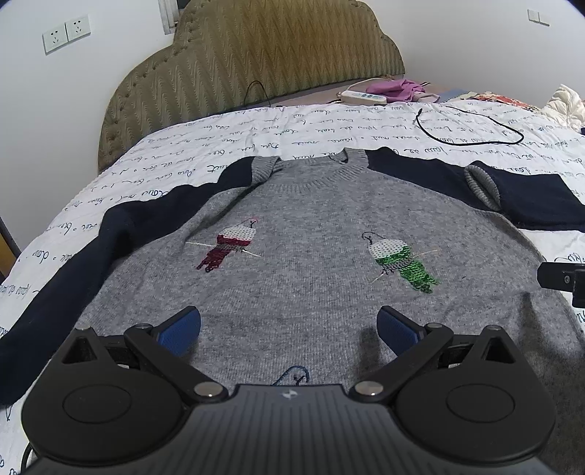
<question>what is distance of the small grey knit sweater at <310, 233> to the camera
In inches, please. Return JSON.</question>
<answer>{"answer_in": 9.6}</answer>
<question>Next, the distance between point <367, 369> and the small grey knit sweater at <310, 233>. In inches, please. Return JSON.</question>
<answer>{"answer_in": 5.3}</answer>
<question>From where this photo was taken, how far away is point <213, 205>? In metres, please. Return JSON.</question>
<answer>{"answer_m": 0.270}</answer>
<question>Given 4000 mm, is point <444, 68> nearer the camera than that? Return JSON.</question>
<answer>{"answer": true}</answer>
